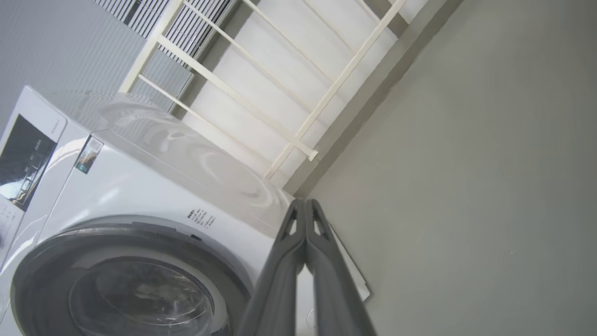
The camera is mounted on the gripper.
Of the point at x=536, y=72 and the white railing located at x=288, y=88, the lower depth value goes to the point at x=536, y=72.
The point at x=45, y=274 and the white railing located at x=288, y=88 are 106.2 cm apart.
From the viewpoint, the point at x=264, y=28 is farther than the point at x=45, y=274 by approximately 68.1 cm.
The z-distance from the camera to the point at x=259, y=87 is 115.6 cm.
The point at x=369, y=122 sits 114.4 cm from the camera.
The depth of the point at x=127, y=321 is 51.9 cm.
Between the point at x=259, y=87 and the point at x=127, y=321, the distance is 101.2 cm.
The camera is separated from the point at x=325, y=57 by 114.8 cm.
